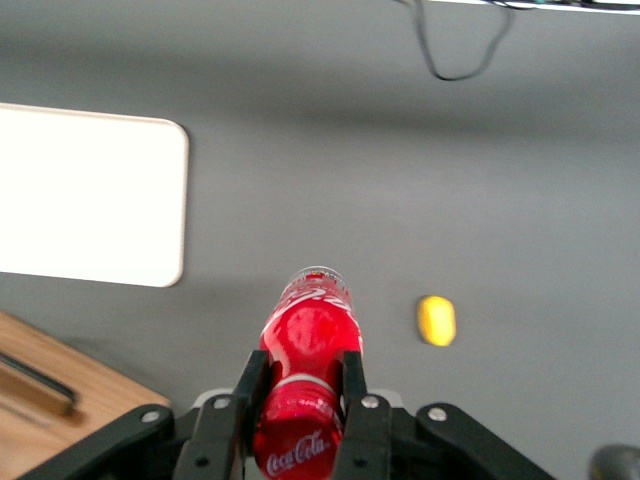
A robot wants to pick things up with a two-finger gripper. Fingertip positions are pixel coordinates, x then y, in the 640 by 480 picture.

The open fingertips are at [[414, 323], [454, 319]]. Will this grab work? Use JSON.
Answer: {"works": true}

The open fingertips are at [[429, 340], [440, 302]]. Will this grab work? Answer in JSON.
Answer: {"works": false, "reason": "slips"}

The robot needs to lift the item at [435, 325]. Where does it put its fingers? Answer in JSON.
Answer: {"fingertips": [[413, 320], [455, 319]]}

